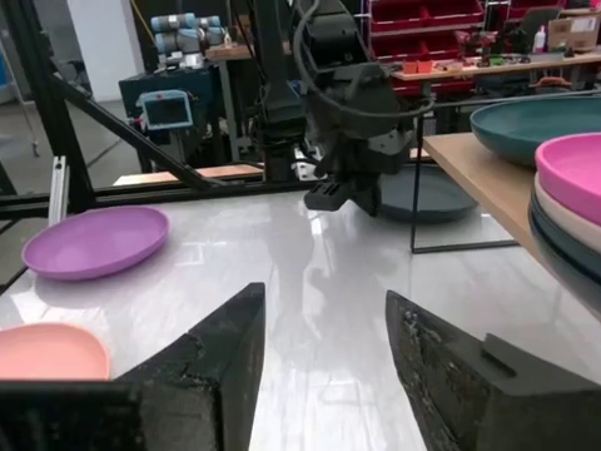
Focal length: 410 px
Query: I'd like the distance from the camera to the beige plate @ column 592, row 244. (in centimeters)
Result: 15.0 cm.
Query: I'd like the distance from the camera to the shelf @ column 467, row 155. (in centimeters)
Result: 37.5 cm.
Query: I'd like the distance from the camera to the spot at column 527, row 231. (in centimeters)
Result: 23.9 cm.
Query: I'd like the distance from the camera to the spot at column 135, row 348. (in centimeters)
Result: 38.4 cm.
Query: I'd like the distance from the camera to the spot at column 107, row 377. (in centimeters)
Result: 32.9 cm.
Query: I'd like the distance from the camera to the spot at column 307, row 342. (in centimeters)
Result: 38.1 cm.
